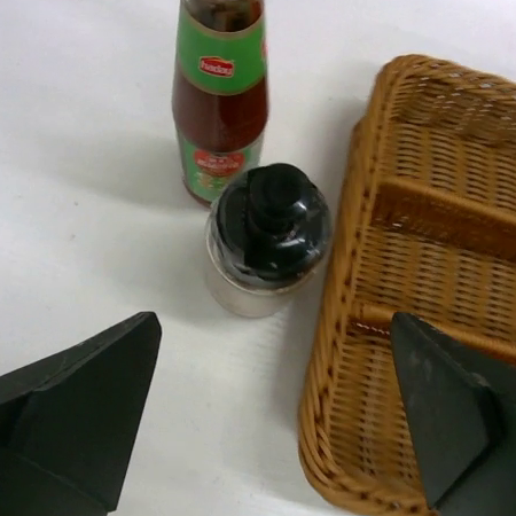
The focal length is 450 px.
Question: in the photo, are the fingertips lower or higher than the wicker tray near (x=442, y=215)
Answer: Lower.

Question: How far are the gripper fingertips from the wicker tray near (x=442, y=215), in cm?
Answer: Around 19.3 centimetres.

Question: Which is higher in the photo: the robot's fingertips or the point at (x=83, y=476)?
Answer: The robot's fingertips.

